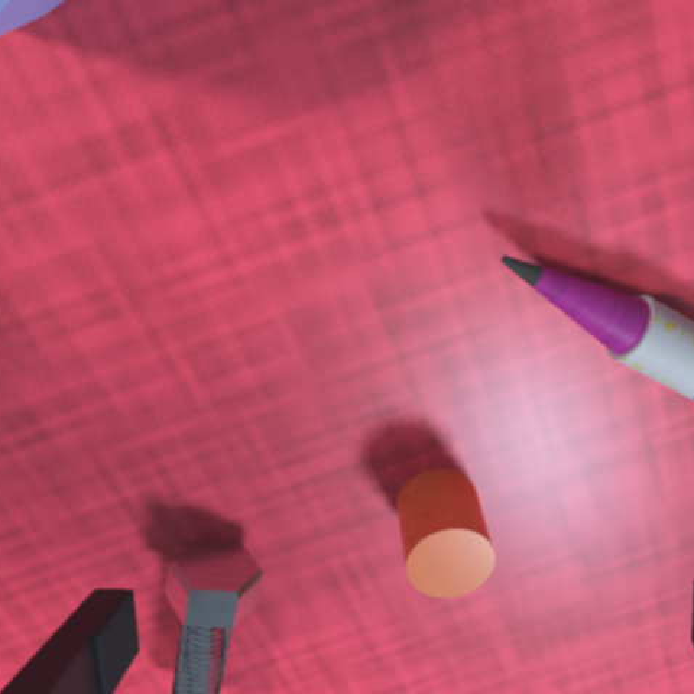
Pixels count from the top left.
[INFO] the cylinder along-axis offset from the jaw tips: 3.5 cm
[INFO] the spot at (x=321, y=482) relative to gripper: 2.3 cm to the left, then 0.5 cm up, then 5.2 cm forward
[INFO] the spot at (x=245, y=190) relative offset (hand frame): 3.3 cm to the left, then 7.3 cm up, then 3.0 cm forward
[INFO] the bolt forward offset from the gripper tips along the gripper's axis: 3.5 cm
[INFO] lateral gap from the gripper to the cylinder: 0.5 cm to the right
